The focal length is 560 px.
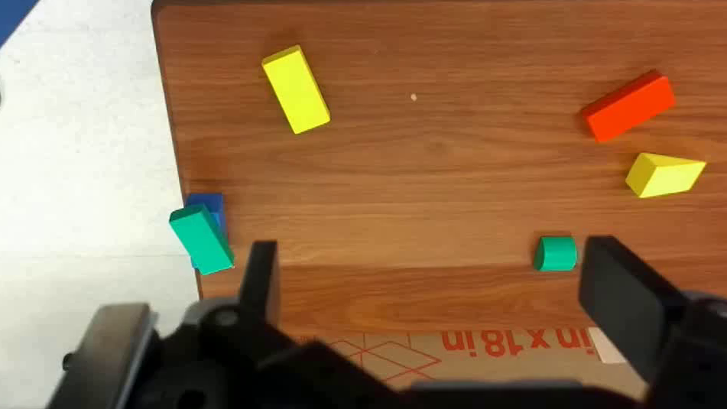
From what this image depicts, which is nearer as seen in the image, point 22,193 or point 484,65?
point 484,65

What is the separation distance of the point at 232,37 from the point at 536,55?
0.225 m

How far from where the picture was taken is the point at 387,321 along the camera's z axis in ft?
1.916

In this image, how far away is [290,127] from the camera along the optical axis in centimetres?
44.3

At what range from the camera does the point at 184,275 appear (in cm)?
153.9

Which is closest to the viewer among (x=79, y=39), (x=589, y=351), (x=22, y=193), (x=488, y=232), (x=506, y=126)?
(x=506, y=126)

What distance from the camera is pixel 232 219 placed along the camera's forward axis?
489 mm

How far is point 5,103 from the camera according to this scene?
118.5 centimetres

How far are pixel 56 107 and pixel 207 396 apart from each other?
50.73 inches

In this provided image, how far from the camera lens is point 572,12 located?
1.330ft

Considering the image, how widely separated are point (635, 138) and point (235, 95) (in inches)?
12.81

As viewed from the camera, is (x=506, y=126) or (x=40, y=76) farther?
(x=40, y=76)

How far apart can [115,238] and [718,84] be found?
1.362 meters

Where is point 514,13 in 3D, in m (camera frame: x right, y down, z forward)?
(0.107, -0.136, 0.403)

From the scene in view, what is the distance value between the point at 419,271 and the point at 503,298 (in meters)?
0.097

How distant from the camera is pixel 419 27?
404 mm

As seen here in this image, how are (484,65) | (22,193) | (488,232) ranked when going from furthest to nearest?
1. (22,193)
2. (488,232)
3. (484,65)

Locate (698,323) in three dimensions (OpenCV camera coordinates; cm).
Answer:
(6.7, 2.4, 11.5)

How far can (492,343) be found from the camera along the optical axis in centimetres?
59.8

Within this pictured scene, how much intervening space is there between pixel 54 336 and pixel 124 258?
1.293 ft

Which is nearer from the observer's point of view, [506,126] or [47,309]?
[506,126]

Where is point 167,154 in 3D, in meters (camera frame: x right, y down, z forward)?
(-0.464, -0.119, 1.302)

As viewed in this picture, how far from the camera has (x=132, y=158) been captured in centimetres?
130.0
